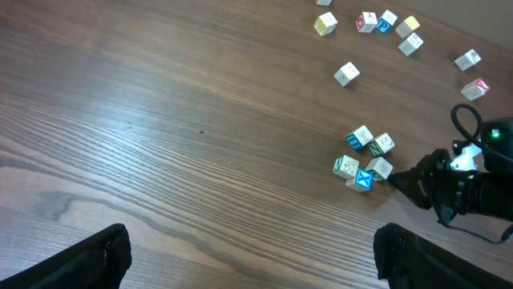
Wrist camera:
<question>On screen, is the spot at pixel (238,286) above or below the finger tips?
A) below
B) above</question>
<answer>A</answer>
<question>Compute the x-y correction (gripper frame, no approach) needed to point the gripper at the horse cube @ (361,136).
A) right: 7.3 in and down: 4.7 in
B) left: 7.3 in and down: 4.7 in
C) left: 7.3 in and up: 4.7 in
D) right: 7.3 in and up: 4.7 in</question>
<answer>A</answer>
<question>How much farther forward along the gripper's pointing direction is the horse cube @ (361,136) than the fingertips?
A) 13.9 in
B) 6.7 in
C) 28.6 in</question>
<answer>A</answer>
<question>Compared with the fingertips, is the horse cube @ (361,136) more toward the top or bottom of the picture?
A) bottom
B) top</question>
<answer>B</answer>
